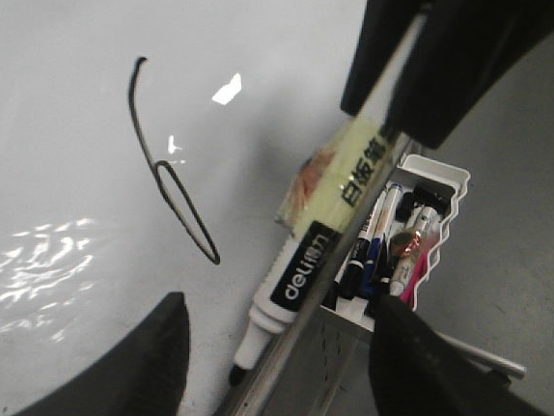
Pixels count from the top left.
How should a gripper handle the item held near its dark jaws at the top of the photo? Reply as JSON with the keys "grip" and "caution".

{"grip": "Hold it firmly around the barrel, away from the tip", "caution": "Do not squeeze too hard, and keep the exposed dark tip from touching anything that should stay clean"}

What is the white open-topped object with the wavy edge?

A small tray holding pens

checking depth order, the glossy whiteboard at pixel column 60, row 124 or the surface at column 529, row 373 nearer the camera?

The glossy whiteboard at pixel column 60, row 124 is the nearer one.

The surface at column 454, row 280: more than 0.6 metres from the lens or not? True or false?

true

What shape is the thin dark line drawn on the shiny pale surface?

It is a long curving stroke with a narrow closed loop at its lower end.

